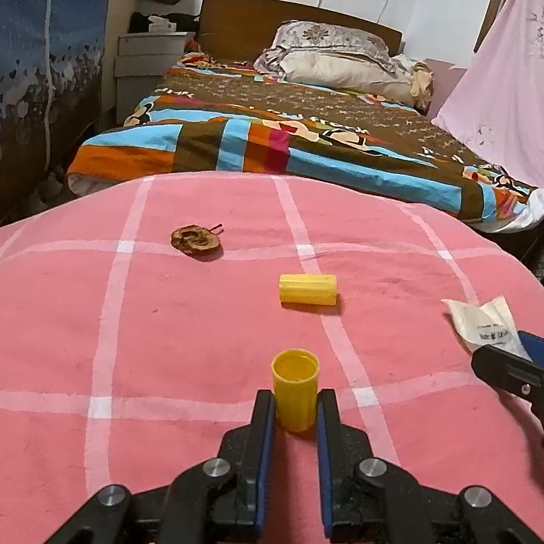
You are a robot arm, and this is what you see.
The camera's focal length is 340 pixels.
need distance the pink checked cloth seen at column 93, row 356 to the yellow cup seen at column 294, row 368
86 mm.
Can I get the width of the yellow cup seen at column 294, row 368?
14 mm.
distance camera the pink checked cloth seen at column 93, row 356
126 mm.
